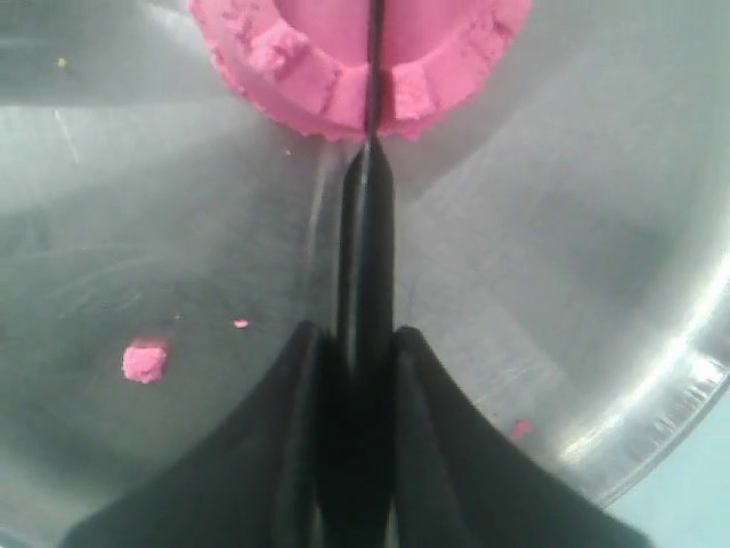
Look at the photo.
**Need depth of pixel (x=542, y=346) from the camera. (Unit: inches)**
5.9 in.

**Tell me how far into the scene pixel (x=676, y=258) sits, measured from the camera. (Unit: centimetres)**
15.2 cm.

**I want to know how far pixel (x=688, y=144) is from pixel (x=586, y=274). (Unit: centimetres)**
4.2 cm.

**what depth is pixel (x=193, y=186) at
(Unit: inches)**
5.2 in.

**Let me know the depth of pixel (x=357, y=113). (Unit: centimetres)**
11.2 cm.

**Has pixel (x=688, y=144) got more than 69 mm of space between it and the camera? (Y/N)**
Y.

